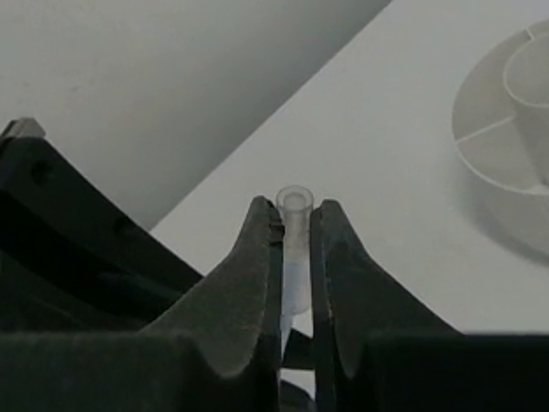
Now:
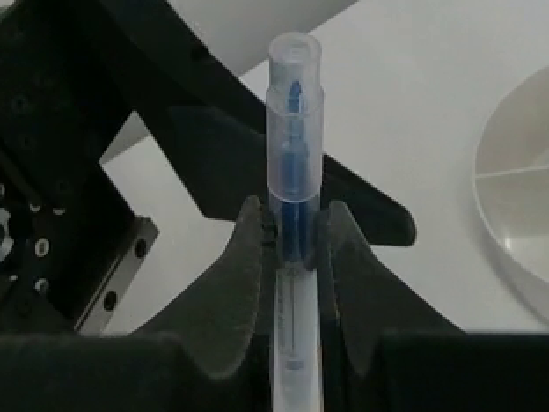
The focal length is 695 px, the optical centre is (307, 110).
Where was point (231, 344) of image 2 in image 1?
on the gripper
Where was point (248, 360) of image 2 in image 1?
on the gripper
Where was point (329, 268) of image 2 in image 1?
on the gripper
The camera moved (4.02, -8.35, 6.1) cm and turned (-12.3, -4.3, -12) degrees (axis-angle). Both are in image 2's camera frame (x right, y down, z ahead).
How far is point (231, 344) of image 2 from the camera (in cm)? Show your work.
In image 1: it moves with the camera, so can't triangulate
Estimated depth ≈ 7.5 cm
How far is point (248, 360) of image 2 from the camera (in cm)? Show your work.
In image 1: it moves with the camera, so can't triangulate
Estimated depth ≈ 6.7 cm
